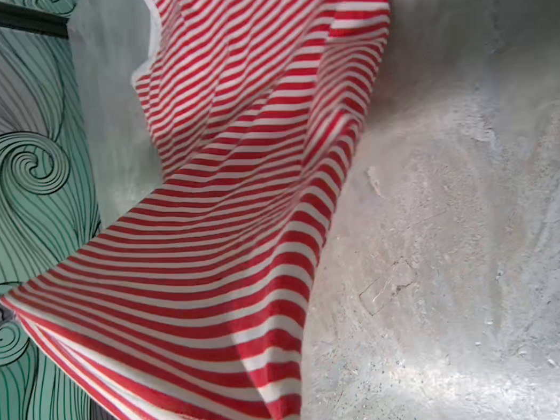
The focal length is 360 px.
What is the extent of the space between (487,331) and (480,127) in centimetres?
11.8

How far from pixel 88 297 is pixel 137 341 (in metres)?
0.044

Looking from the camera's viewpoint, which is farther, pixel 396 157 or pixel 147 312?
pixel 396 157

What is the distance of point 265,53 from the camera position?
0.315m

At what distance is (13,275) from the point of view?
27.09 inches

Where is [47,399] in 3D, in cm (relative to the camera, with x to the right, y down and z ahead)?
(-45.7, 35.0, 69.5)

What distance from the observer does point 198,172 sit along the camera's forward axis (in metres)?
0.270

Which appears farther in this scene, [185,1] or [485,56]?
[185,1]

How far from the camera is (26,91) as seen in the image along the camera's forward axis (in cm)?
74.2

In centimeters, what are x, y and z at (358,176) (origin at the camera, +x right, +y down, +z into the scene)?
(6.1, -2.4, 28.1)

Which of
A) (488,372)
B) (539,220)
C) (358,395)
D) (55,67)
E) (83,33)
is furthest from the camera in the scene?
(55,67)

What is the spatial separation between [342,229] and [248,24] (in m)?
0.187

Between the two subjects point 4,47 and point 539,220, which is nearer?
point 539,220

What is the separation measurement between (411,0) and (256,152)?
13.5cm

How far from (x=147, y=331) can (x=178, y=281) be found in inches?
1.13

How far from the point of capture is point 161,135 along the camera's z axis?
45.4 cm

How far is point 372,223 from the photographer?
274 mm

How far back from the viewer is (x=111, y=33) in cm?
59.9

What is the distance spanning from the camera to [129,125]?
0.589 m

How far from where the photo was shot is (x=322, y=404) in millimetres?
331

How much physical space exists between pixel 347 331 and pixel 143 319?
19.4 centimetres

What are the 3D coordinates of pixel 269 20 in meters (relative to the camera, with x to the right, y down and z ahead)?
(-0.008, -0.146, 0.313)

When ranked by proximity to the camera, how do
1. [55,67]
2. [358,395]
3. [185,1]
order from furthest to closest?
[55,67] > [185,1] > [358,395]
